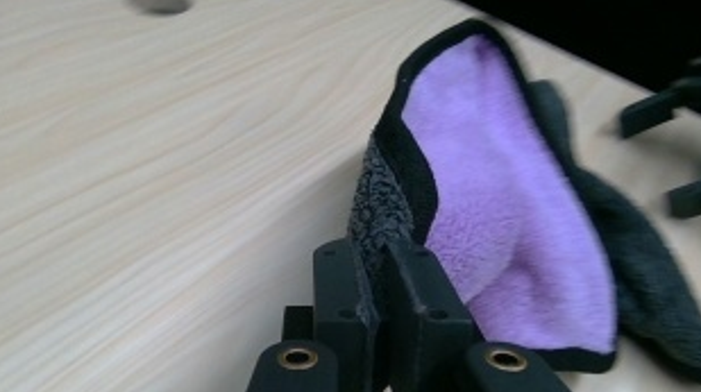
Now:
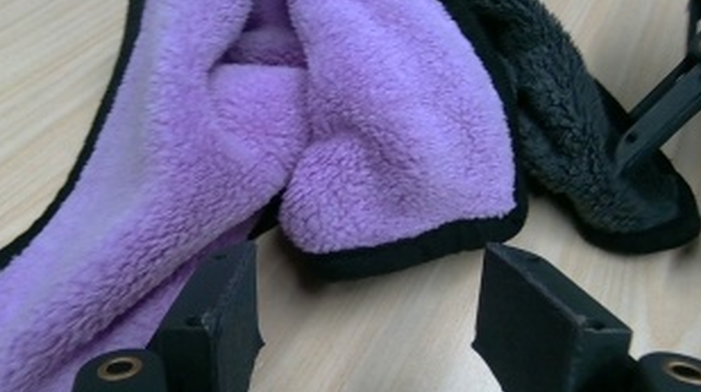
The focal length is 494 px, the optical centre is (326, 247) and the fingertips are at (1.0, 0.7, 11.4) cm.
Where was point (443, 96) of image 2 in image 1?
[583, 263]
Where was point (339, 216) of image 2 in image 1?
[506, 322]
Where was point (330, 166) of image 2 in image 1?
[505, 289]
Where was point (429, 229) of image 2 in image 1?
[560, 348]
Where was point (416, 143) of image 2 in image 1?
[566, 289]
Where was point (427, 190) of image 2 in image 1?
[564, 321]
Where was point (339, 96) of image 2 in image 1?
[525, 246]
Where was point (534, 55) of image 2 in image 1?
[626, 238]
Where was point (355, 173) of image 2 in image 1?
[520, 297]
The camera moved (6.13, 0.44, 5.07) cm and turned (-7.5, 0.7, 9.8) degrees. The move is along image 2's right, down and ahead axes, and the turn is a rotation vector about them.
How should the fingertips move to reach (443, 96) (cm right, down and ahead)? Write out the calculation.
Match in image 1: (583, 263)
Lens distortion: small
Corrected for the turn = (583, 263) rotated by (7.5, -0.7, -9.8) degrees = (571, 155)
Disparity in x = 571 - 443 = 128 px
Pixels from centre = 571 - 326 = 245 px
Depth = (focal length * move right - pixels from centre * move ahead) / disparity = (494 * 6.13 - 245 * 5.07) / 128 = (3028.22 - 1242.15) / 128 = 1786.07 / 128 = 14.0 cm
Right of the camera = (x - centre x) * depth / focal length = (443 - 326) * 14.0 / 494 = 3.3 cm
Down from the camera = (y - centre y) * depth / focal length = (96 - 247) * 14.0 / 494 = -4.3 cm
From the fingertips = (right, down, depth) - fingertips = (3.3, -4.3, 14.0) - (1.0, 0.7, 11.4) = (2.3, -5.0, 2.6) cm
Between the fingers? no
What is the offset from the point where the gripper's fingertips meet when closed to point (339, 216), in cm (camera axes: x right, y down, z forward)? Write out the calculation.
Match in image 1: (506, 322)
Lens distortion: small
Corrected for the turn = (506, 322) rotated by (7.5, -0.7, -9.8) degrees = (502, 226)
Disparity in x = 502 - 339 = 163 px
Pixels from centre = 502 - 326 = 176 px
Depth = (focal length * move right - pixels from centre * move ahead) / disparity = (494 * 6.13 - 176 * 5.07) / 163 = (3028.22 - 892.32) / 163 = 2135.9 / 163 = 13.1 cm
Right of the camera = (x - centre x) * depth / focal length = (339 - 326) * 13.1 / 494 = 0.3 cm
Down from the camera = (y - centre y) * depth / focal length = (216 - 247) * 13.1 / 494 = -0.8 cm
From the fingertips = (right, down, depth) - fingertips = (0.3, -0.8, 13.1) - (1.0, 0.7, 11.4) = (-0.7, -1.5, 1.7) cm
Between the fingers? no
